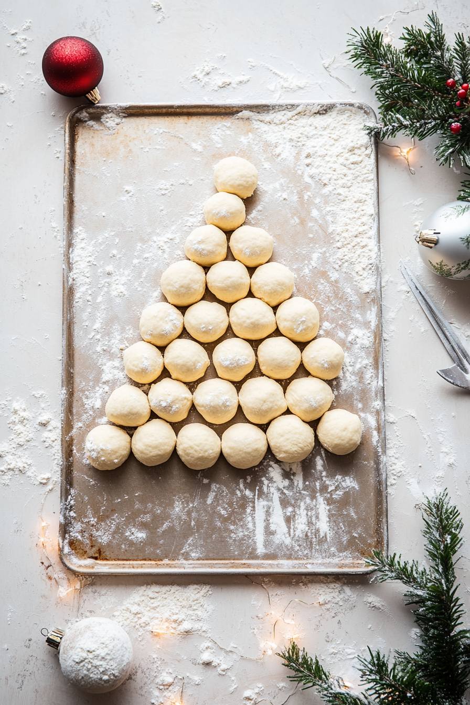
Input: Length of the metal baking sheet rim (cm)?
Output: 45.7 cm.
Input: Grasp planning: width of the metal baking sheet rim (cm)?
Output: 31.3 cm.
Input: Is the width of the red glitter ornament at (x=73, y=67) above 10 cm? Answer yes or no.
Output: No.
